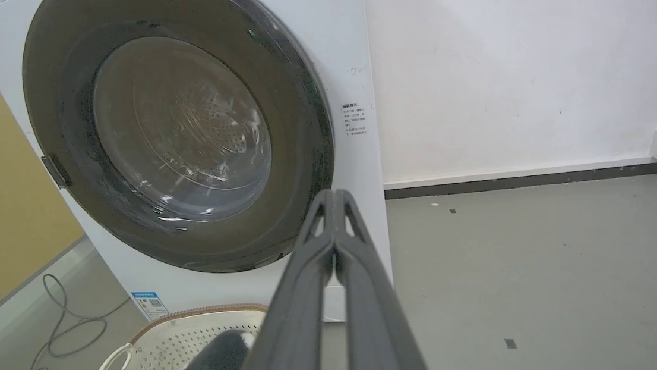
Query: Compute the depth of the spot at pixel (195,316) in camera coordinates. Use inches. Spell it out.
Result: Twenty-three inches
Query: Which one's nearer, the spot at pixel (37,85) or the spot at pixel (621,297)?
Result: The spot at pixel (37,85)
Query: Given the spot at pixel (171,66) and the spot at pixel (512,349), return the one farther from the camera.
Result: The spot at pixel (512,349)
Query: Which sits further from the lens, the spot at pixel (637,334) or the spot at pixel (548,33)?
Result: The spot at pixel (548,33)
